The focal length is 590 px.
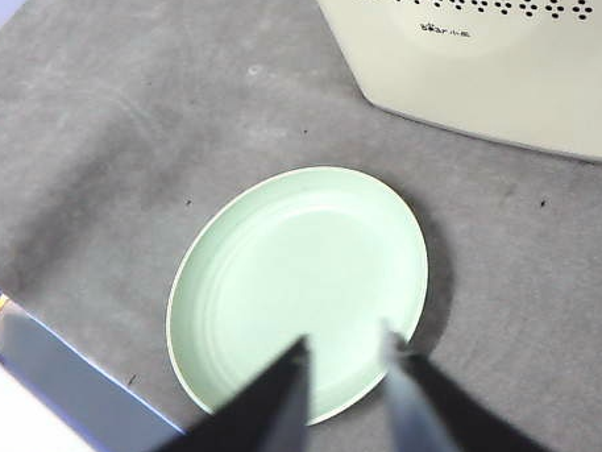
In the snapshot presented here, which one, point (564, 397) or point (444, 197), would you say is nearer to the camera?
point (564, 397)

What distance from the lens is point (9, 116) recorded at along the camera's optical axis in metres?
0.72

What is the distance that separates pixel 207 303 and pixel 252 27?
312mm

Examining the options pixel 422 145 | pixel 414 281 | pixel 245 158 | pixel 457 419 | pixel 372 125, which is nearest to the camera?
pixel 457 419

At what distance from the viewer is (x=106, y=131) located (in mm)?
636

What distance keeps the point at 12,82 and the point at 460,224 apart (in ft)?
1.97

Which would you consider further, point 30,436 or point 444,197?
point 30,436

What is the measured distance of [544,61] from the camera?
1.050ft

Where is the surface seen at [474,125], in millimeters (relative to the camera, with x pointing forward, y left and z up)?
(415, -124, 71)

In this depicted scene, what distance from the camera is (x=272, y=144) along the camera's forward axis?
0.53m

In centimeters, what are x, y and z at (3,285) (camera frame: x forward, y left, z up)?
(58.2, 27.6, -5.6)

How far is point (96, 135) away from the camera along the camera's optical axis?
2.100ft

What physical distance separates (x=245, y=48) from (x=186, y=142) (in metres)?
0.12

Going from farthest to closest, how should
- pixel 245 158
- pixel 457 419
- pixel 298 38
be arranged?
pixel 298 38 → pixel 245 158 → pixel 457 419

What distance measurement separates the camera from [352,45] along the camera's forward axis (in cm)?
42.0

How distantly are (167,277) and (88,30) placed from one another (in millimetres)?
396

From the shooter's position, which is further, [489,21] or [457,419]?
[489,21]

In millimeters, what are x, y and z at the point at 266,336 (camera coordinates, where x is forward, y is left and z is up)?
(432, 25, -80)

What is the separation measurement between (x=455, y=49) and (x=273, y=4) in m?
0.33

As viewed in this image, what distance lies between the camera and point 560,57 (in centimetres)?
31.2

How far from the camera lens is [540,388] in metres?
0.34

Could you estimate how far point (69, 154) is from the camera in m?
0.64

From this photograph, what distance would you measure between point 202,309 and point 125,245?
124 millimetres
